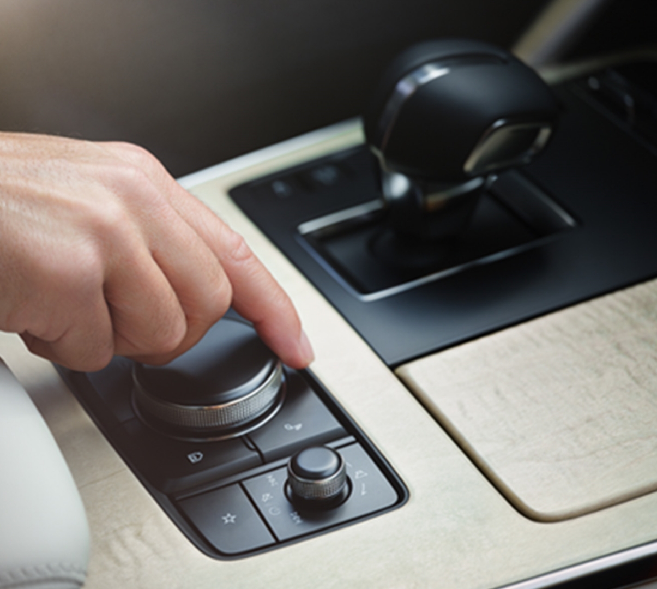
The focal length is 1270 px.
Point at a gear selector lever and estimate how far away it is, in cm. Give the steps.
Pixel: (453, 130)
Opposite edges: (390, 221), (506, 51)
Span in the image = √((506 − 390)² + (221 − 51)²) = 206 px
Actual span ≈ 8.0 cm
Depth = focal length × actual span ÷ span in the image = 1270 × 8.0 ÷ 206 = 49.3 cm
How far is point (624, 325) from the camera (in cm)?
47.8
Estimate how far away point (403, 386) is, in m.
0.459
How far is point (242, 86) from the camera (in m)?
0.612
